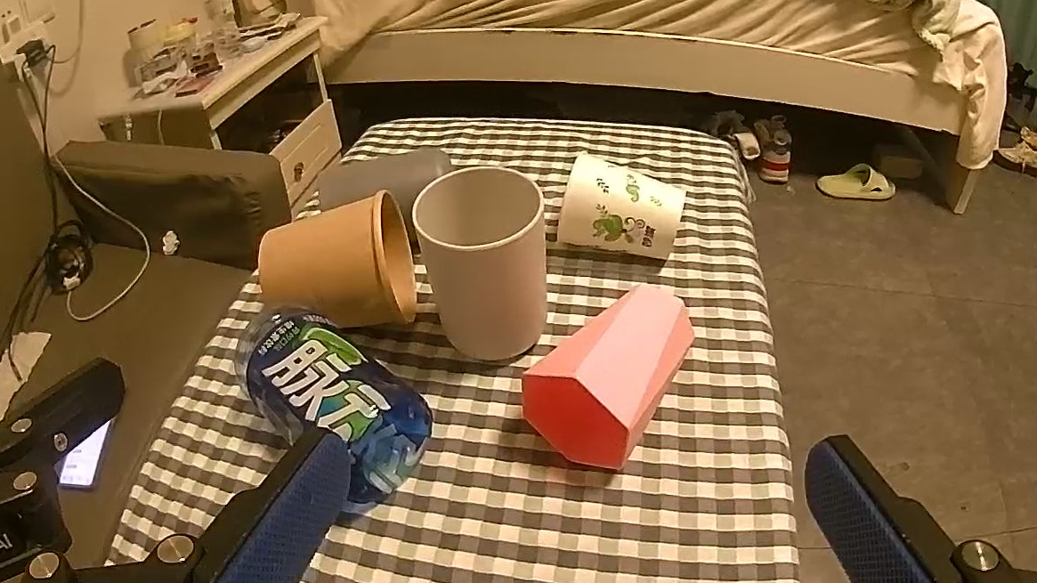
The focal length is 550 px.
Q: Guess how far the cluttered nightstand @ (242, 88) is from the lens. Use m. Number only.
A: 0.924
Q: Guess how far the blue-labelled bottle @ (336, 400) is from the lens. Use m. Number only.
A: 0.238
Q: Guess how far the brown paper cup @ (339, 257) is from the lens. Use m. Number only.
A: 0.304
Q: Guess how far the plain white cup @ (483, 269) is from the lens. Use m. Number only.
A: 0.276
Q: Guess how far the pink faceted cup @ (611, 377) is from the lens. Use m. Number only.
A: 0.257
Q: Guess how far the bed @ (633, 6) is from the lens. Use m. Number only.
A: 1.155
